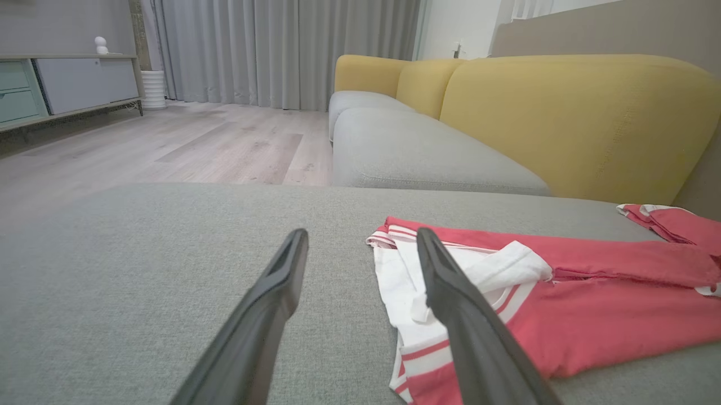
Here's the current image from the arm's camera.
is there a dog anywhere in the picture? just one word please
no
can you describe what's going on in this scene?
a dark two-fingered gripper is held over a grey upholstered seat, with a red and white piece of fabric lying on it. behind that there's more of the sofa with a yellow backrest. further back are a pale wood floor, a low cabinet and grey curtains.
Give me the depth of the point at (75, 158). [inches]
55.2 inches.
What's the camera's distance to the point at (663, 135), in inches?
23.4 inches.
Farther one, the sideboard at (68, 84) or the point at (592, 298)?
The sideboard.
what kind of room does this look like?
it looks like a living room with a sofa in it.
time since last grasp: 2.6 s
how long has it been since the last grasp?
it's been 2.6 seconds since the last grasp.
